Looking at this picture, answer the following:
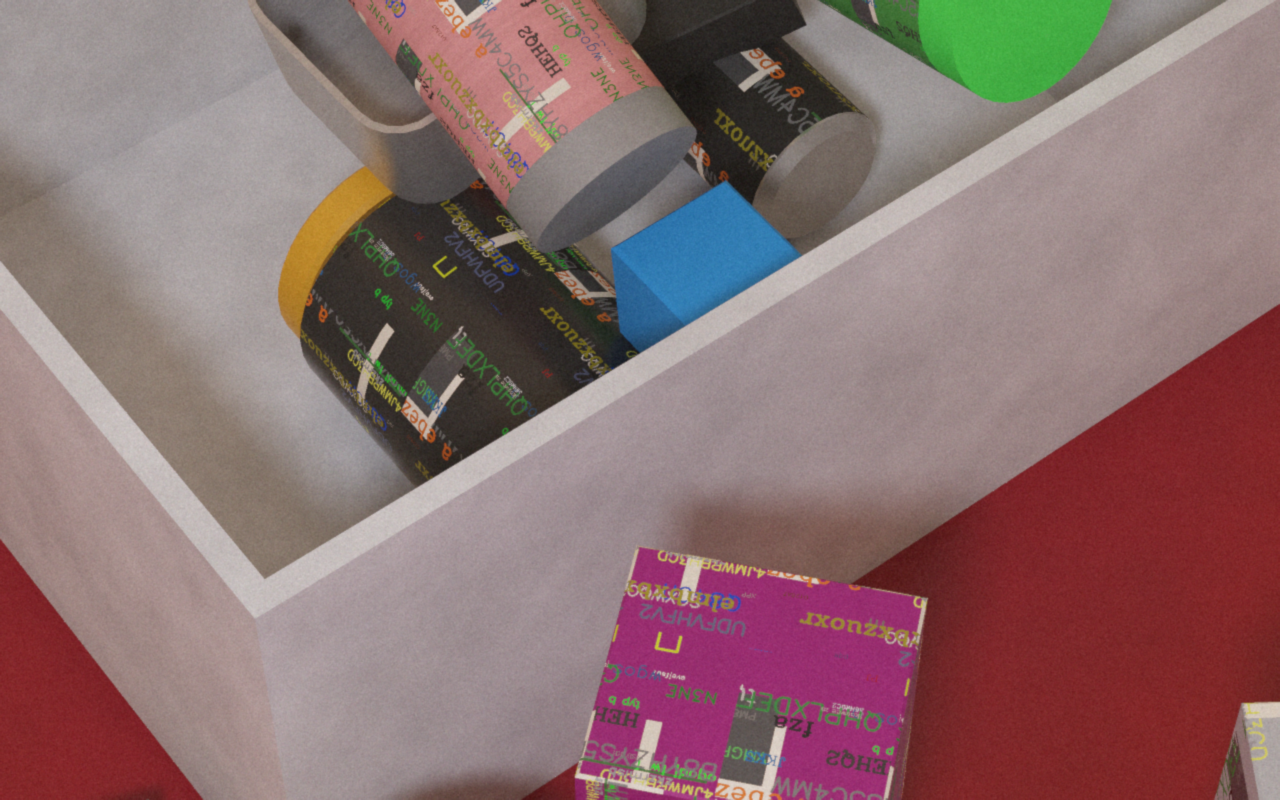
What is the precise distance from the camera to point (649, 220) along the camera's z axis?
43.49 inches

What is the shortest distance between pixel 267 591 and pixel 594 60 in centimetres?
19.5

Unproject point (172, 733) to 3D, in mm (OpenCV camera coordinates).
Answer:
(-139, 99, 961)

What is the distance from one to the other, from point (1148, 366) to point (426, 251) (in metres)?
0.24

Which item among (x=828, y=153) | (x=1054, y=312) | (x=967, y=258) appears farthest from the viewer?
(x=828, y=153)

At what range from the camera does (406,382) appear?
3.199ft

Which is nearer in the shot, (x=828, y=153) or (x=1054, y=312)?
(x=1054, y=312)

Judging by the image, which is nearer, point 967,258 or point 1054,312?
point 967,258

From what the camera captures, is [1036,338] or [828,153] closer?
[1036,338]

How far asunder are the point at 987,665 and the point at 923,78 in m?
0.24

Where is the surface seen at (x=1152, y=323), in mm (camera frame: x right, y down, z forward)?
(164, -24, 1032)

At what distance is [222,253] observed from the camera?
3.596 feet

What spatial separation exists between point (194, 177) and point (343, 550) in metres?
0.33

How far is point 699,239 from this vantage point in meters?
0.94

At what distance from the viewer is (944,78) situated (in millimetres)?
1144

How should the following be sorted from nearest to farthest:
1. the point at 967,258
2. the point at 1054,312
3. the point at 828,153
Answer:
the point at 967,258 → the point at 1054,312 → the point at 828,153

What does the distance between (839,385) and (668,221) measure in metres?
0.07

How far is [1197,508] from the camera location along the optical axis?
103.6cm

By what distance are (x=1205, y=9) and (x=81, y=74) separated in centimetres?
37.3

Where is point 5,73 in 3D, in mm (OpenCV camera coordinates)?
(-209, -107, 1060)

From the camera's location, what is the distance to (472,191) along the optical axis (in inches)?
39.38

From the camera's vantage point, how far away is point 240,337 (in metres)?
1.07

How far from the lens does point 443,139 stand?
3.141 feet
